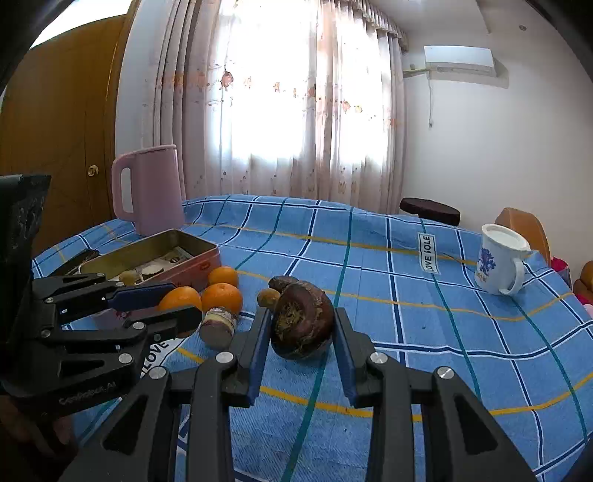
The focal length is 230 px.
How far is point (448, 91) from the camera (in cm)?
155.4
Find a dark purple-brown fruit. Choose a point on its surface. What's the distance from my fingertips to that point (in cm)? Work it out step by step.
Where the fingertips would meet: pixel (300, 318), depth ≈ 12.9 cm
Dark purple-brown fruit: pixel (303, 313), depth ≈ 10.9 cm
Ahead = object depth - fingertip depth = 10.9 - 12.9 = -2.0 cm
Right of the fingertips ≈ 0.1 cm
Down from the fingertips ≈ -0.8 cm
Straight-line distance = √(ahead² + right² + down²) = √((-2.0)² + 0.1² + (-0.8)²) = 2.2 cm
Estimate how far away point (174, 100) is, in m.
0.798
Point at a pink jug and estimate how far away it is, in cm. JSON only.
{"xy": [157, 206], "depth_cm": 46.0}
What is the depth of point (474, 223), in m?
1.822
